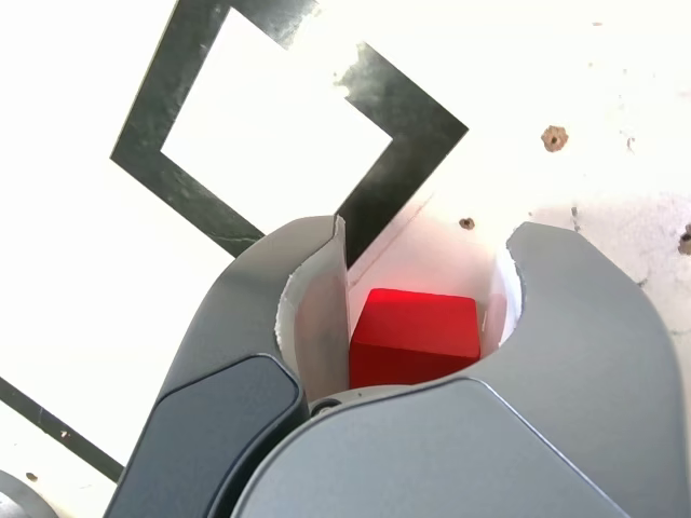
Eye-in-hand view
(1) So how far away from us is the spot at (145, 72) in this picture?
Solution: 16 centimeters.
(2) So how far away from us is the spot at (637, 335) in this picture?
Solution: 7 centimeters.
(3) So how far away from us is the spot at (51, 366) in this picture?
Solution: 23 centimeters.
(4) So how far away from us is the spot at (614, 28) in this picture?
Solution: 12 centimeters.
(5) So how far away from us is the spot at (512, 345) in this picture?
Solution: 7 centimeters.
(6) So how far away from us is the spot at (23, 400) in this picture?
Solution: 25 centimeters.
